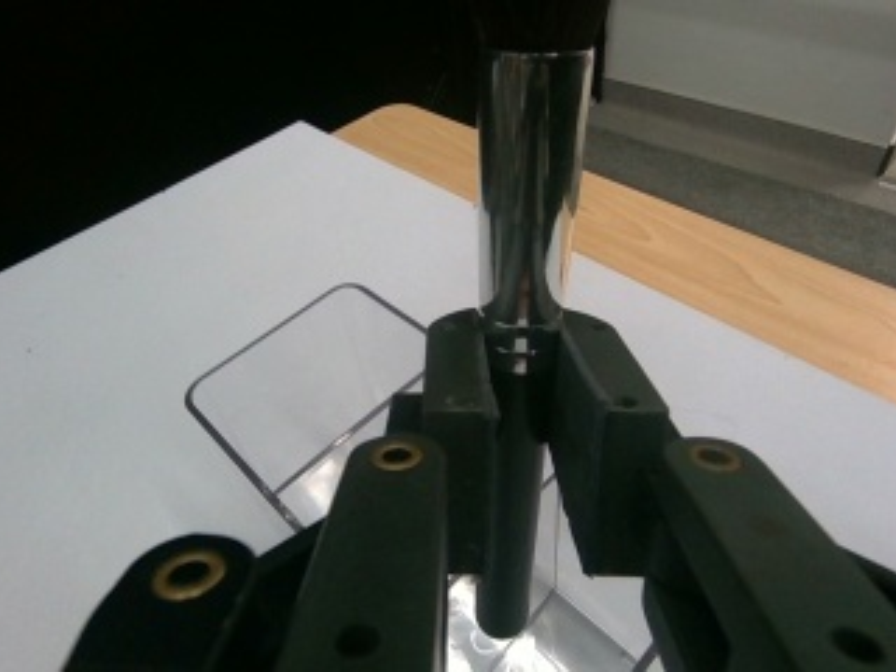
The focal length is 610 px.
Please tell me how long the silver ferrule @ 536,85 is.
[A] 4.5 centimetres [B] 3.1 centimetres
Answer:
A
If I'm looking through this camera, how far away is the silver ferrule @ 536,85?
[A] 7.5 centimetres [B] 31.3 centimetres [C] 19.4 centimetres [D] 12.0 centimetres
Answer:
A
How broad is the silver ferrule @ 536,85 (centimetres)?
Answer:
1.3 centimetres.
